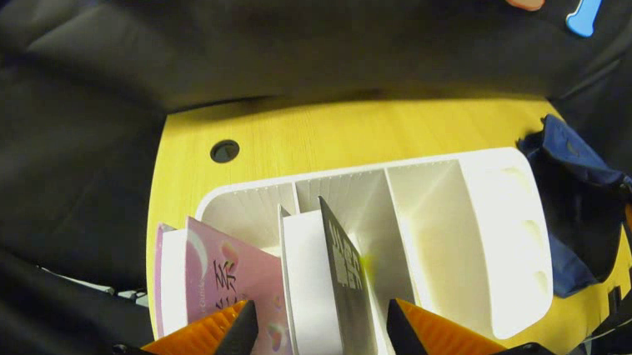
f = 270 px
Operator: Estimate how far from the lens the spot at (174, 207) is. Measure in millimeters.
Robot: 406
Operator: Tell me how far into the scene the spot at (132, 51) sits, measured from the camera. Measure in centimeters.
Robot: 23.7
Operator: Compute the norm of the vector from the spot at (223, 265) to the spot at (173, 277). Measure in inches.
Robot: 1.5
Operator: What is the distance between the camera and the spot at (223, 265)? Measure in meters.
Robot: 0.164
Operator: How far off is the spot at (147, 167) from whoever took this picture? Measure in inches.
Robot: 19.3
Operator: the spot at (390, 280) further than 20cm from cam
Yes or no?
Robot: yes
